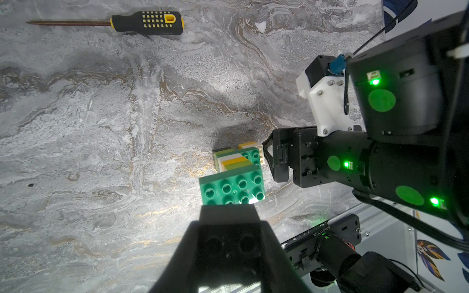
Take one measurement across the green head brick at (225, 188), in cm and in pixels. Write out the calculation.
True size: about 6.2 cm
Endpoints: (201, 194), (263, 180)
Apparent size = sqrt((263 - 201)^2 + (194 - 180)^2) = 64 px
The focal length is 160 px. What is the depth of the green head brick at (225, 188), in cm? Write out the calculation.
Distance = focal length * true size / apparent size = 160 * 6.2 / 64 = 15.5 cm
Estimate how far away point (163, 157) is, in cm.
26.6
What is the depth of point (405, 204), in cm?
13.1
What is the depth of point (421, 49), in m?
0.09
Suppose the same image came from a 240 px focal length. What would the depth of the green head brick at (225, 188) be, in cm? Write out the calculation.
Distance = focal length * true size / apparent size = 240 * 6.2 / 64 = 23.2 cm
